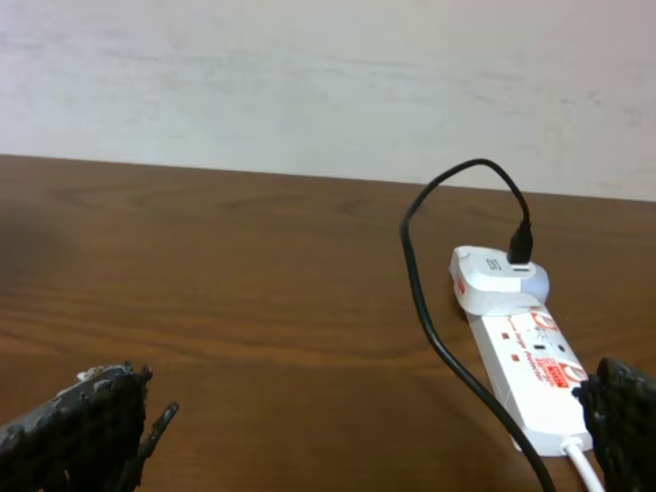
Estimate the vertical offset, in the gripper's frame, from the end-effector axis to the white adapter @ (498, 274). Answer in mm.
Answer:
The up/down offset of the white adapter @ (498, 274) from the tool axis, in gripper coordinates, is 94 millimetres down.
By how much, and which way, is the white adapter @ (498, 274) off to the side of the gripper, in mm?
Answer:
Roughly 109 millimetres right for the white adapter @ (498, 274).
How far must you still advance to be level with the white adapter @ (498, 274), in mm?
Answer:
The white adapter @ (498, 274): 234 millimetres.
